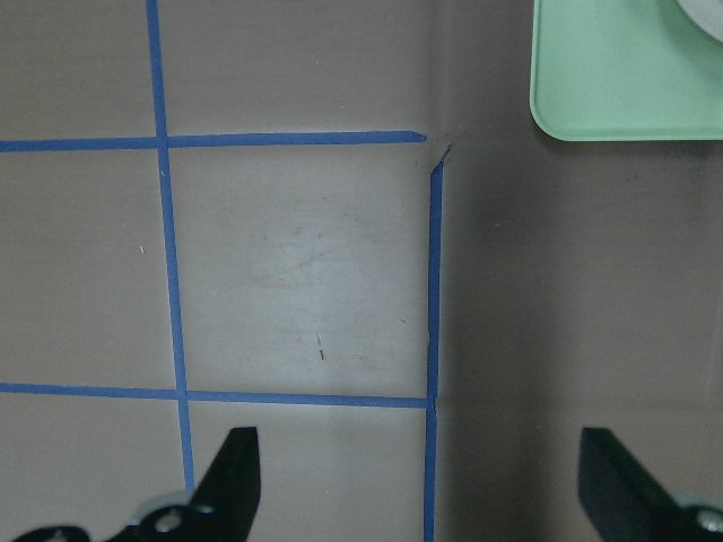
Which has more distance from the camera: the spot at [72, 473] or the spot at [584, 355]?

spot at [72, 473]

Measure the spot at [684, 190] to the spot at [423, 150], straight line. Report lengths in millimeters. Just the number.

215

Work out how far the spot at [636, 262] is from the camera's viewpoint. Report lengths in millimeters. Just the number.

444

